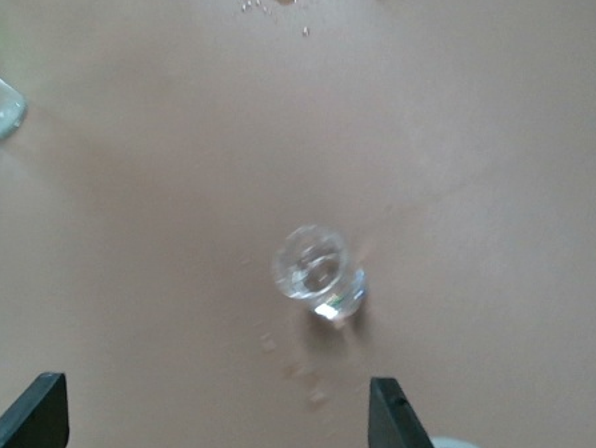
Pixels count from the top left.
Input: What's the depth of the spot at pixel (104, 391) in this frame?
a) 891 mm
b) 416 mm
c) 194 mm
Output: b
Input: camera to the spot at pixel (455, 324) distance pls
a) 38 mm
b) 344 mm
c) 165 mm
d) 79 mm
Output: b
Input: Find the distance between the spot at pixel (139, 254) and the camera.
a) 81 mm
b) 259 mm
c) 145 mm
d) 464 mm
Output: d
